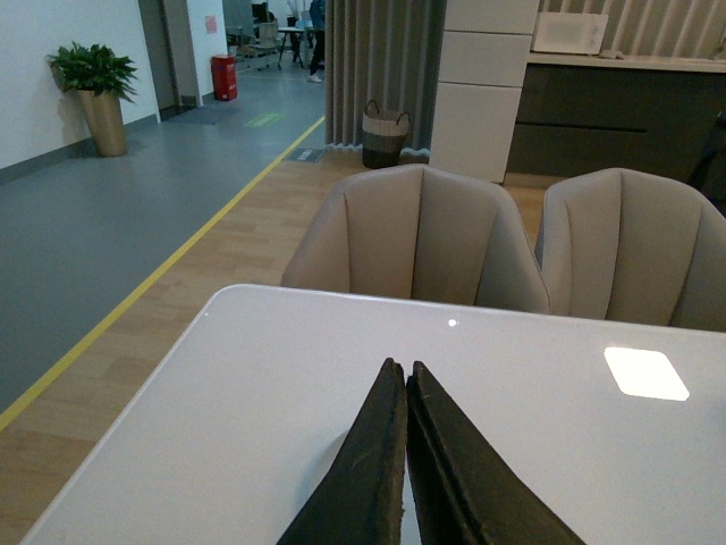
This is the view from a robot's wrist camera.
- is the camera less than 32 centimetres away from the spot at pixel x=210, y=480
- nope
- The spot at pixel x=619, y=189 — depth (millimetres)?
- approximately 868 millimetres
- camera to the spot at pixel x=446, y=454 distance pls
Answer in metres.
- approximately 0.070 metres
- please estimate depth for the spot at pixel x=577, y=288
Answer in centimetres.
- approximately 88.5 centimetres
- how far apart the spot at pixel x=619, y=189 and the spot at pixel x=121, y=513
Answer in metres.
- approximately 0.941 metres
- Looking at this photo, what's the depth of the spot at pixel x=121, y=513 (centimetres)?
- approximately 44.1 centimetres
